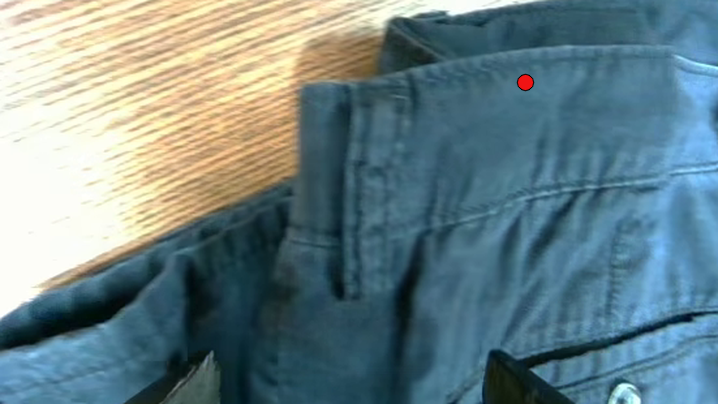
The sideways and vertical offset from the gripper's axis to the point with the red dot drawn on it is 43 mm to the right and 57 mm up.
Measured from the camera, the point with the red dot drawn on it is 104 mm away.
